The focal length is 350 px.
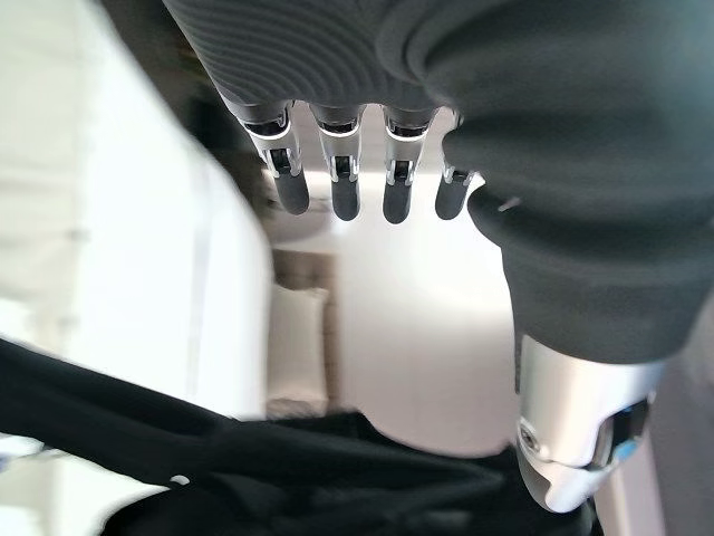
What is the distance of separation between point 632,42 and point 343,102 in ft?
0.204

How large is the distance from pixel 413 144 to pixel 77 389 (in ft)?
0.521

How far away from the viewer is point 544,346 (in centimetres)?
6.5

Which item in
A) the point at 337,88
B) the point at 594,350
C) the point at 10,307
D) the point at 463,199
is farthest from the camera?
the point at 10,307

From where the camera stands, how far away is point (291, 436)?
0.115 metres

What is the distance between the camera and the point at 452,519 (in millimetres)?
104

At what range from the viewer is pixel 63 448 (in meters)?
0.121

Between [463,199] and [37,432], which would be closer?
[37,432]

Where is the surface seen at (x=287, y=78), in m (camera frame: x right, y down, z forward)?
(-0.018, -0.048, 0.080)

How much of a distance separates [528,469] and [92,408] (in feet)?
0.458

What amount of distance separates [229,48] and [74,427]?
129 mm

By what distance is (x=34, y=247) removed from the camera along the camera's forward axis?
464 millimetres

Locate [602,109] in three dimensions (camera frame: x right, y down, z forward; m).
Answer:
(0.029, -0.021, 0.041)

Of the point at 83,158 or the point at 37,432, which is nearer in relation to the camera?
the point at 37,432

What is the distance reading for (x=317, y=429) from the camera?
117 mm

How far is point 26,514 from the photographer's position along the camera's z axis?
0.436 meters

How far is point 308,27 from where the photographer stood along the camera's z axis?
0.064 metres

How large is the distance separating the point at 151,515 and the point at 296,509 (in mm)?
43

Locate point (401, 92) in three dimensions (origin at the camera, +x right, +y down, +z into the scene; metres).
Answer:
(0.009, -0.044, 0.079)

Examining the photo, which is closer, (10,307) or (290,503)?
(290,503)

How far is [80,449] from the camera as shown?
4.73 inches

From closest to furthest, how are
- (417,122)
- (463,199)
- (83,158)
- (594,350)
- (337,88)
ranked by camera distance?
(594,350) < (337,88) < (417,122) < (463,199) < (83,158)

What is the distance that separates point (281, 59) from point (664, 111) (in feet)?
0.224
